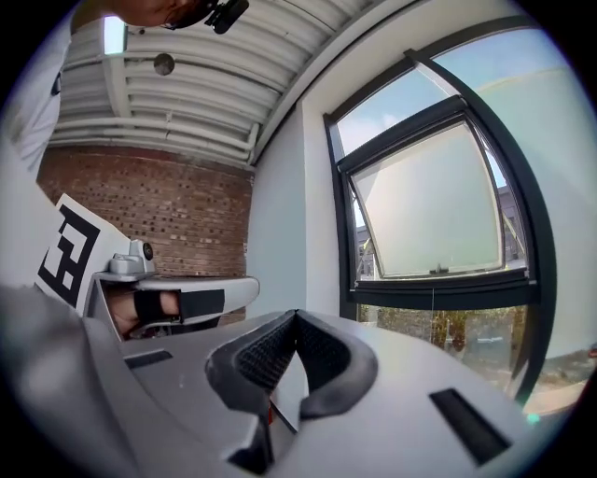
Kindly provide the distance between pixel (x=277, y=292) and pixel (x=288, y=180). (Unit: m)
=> 0.747
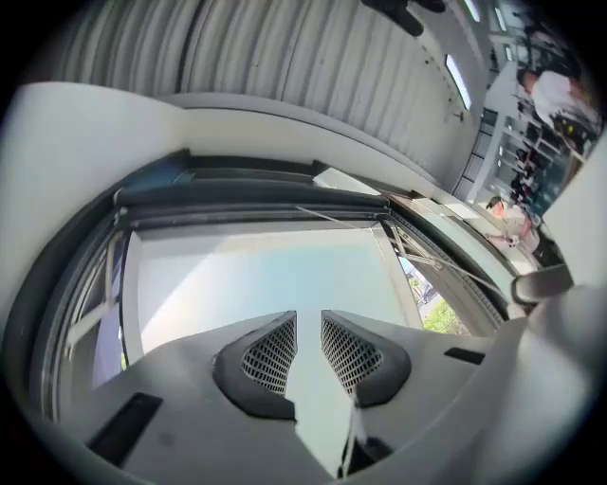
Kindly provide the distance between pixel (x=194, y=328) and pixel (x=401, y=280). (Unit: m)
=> 0.632
